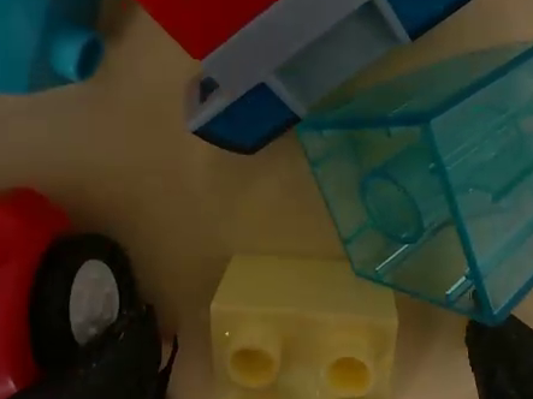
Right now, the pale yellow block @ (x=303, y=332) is 1.7 cm from the gripper tips.
